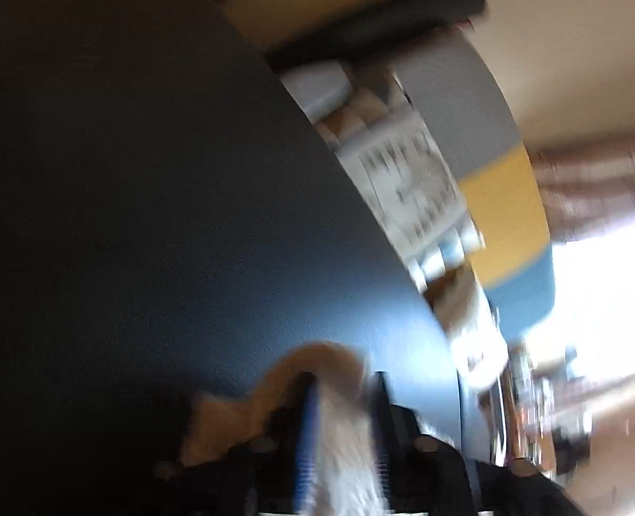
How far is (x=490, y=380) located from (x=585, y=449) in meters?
2.318

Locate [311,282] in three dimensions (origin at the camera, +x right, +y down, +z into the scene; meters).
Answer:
(-0.004, 0.015, 0.201)

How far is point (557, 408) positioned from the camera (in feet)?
4.720

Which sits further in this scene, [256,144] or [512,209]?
[512,209]

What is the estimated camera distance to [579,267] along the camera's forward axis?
110.3 centimetres

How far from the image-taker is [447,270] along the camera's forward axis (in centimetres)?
87.6

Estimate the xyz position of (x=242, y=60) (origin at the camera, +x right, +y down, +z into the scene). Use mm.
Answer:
(-69, -178, 244)

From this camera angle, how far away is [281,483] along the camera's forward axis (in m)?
0.064

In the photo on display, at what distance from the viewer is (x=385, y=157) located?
0.662 m

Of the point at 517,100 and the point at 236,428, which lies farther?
the point at 517,100

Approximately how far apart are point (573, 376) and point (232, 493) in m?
2.259

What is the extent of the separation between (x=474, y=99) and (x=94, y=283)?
885mm

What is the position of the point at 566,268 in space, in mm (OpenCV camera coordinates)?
(1098, 7, 1116)

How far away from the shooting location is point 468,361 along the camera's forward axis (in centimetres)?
88.1

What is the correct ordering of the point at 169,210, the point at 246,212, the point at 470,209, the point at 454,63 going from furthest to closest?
the point at 470,209 → the point at 454,63 → the point at 246,212 → the point at 169,210

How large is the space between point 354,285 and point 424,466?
185 millimetres

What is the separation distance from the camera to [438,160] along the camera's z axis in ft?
2.309

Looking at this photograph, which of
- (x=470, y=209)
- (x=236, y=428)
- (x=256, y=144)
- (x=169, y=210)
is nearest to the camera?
(x=236, y=428)

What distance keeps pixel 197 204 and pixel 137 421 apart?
3.88 inches

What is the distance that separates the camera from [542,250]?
902 mm

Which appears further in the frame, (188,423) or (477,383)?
(477,383)

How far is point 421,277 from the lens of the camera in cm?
79.1

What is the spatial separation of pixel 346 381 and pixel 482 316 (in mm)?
901
